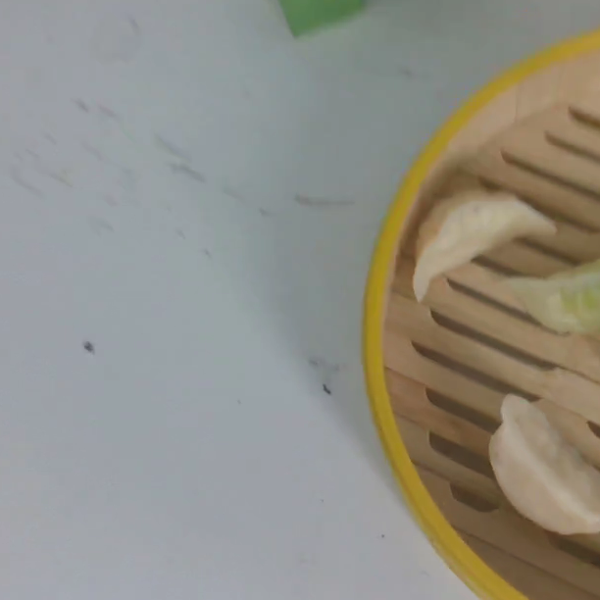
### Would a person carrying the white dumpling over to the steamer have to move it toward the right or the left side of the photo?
Left

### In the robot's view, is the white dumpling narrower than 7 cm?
Yep

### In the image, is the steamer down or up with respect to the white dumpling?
Up

